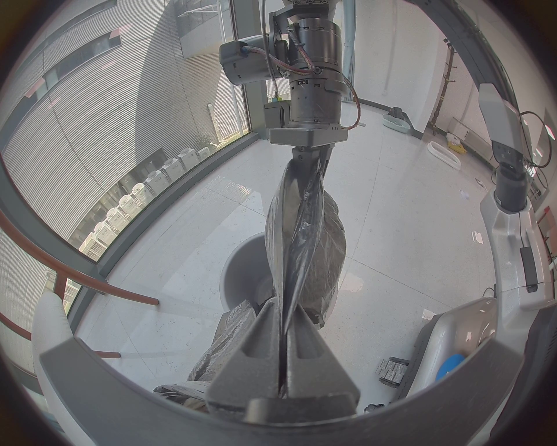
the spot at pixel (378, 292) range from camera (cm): 45.6
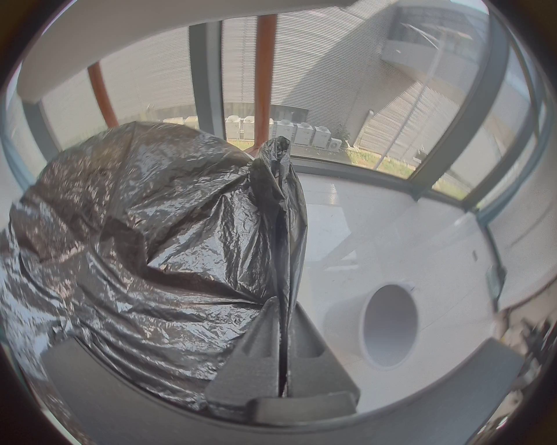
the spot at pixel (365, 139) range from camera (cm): 72.5
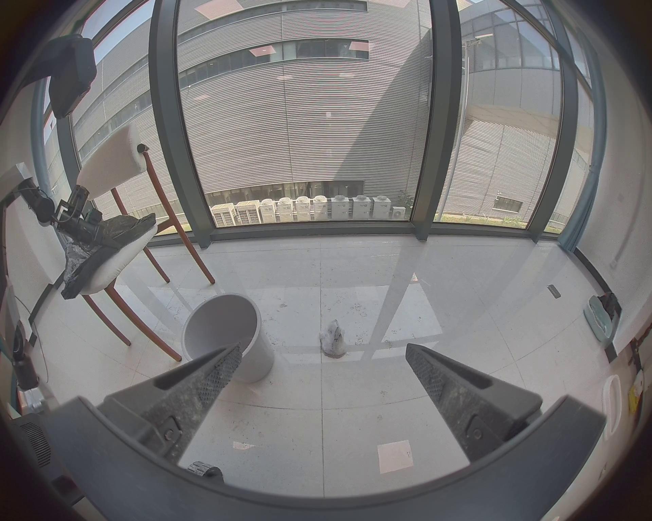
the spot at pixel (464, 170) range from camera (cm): 86.9
